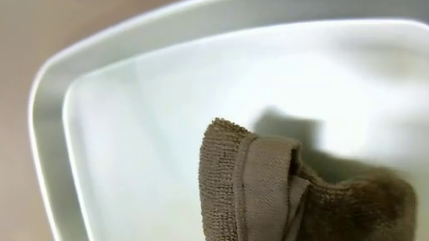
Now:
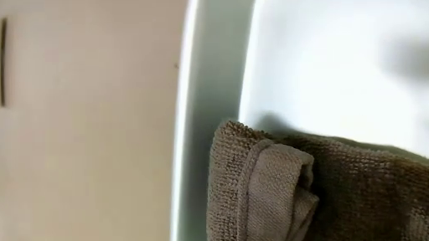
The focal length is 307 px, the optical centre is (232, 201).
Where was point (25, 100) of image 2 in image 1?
out of view
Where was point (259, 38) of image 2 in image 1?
[73, 137]
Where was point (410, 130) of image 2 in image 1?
[143, 160]
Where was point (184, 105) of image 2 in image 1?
[45, 185]
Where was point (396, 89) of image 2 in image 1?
[129, 140]
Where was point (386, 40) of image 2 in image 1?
[116, 115]
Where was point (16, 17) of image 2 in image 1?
out of view
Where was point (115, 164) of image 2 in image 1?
[45, 226]
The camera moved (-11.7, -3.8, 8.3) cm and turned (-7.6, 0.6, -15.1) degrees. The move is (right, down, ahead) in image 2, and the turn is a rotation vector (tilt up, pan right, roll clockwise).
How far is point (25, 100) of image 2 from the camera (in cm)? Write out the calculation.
Same point in image 1: out of view, so can't triangulate
Estimated depth ~ 24.0 cm
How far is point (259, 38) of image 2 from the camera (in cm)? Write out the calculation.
Same point in image 1: (73, 137)
Lens distortion: too large to triangulate
Estimated depth ~ 11.9 cm
